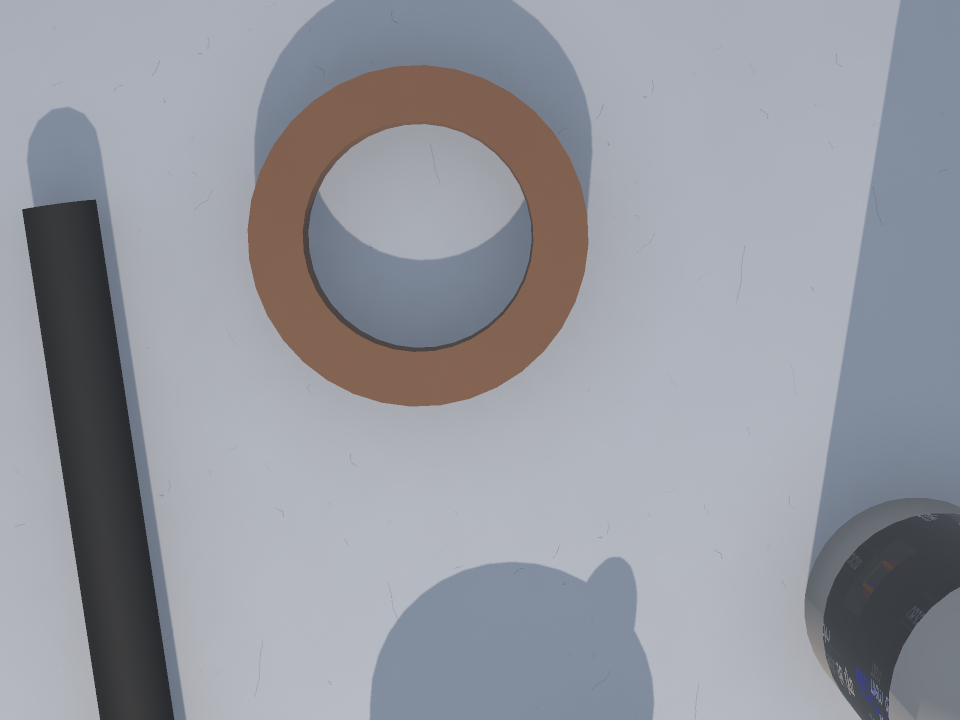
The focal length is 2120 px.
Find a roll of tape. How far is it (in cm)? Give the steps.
Location: (300, 285)
Edge pixels: (418, 65), (418, 405)
Span in pixels = 405 − 65 = 340 px
Physical span ≈ 11.2 cm
Distance from the camera = focal length × physical span ÷ span in pixels = 2120 × 11.2 ÷ 340 = 69.8 cm
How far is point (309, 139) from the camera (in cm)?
69.7
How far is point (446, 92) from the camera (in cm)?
69.6
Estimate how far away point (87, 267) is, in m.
0.701
